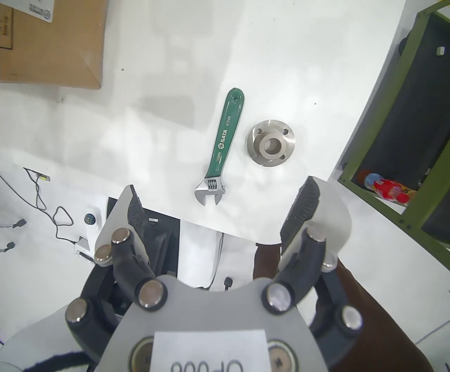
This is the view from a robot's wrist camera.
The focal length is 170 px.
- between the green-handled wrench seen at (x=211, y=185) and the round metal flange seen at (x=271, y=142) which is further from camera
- the green-handled wrench
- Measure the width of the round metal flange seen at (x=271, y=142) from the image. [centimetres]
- 5.6 cm
